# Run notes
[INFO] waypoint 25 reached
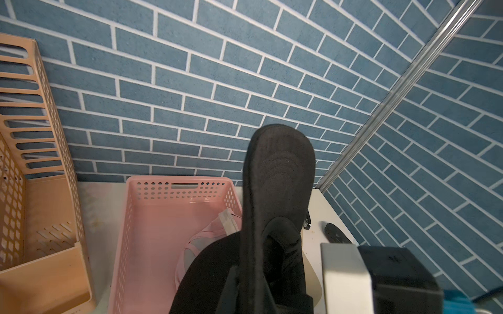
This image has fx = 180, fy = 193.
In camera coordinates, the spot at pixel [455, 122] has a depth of 0.463 metres.
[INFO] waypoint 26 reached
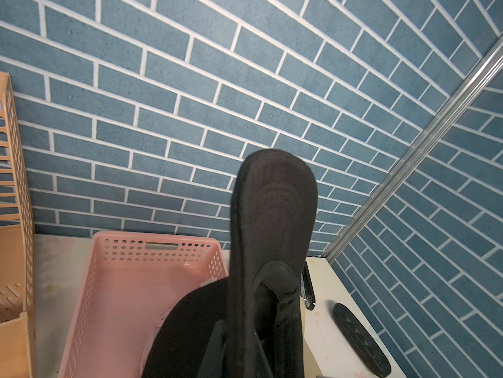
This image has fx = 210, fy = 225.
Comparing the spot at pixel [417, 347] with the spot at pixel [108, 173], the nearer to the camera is the spot at pixel [108, 173].
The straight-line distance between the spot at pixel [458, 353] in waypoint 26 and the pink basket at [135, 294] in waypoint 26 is 0.713 metres.
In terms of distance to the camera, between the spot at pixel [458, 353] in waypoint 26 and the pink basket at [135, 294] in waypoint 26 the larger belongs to the spot at pixel [458, 353] in waypoint 26.
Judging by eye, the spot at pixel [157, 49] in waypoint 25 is 0.329 metres from the camera.
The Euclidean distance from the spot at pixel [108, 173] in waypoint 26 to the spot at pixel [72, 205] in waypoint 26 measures 0.104 metres.
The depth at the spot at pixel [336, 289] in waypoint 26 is 0.668 metres.
